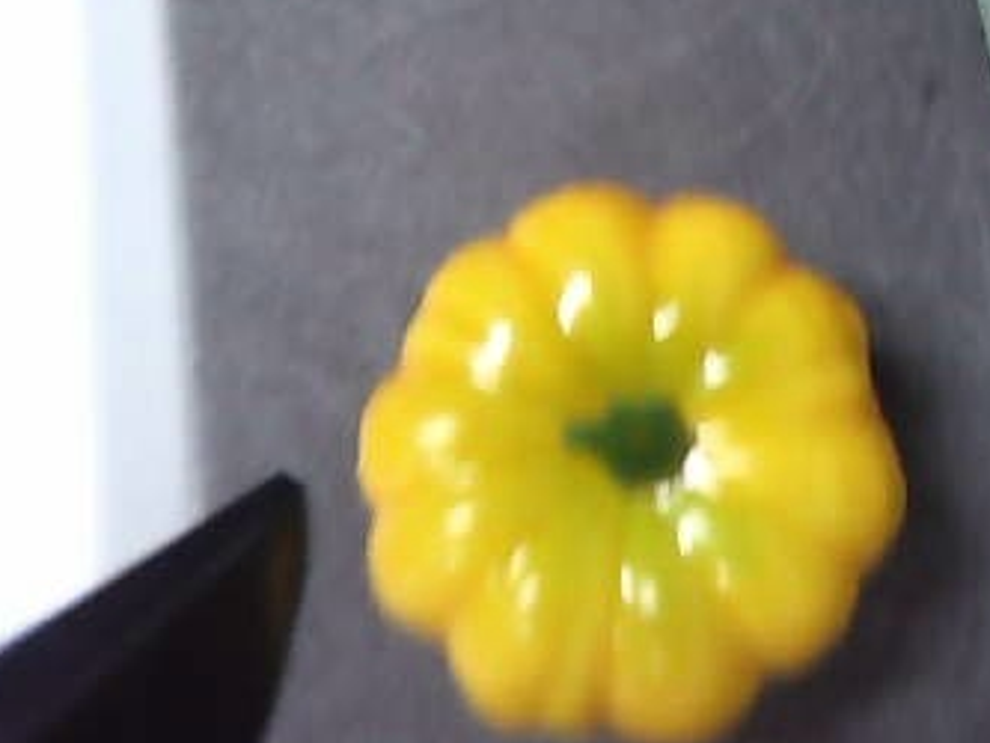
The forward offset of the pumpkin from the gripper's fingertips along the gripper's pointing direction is 2.3 inches.
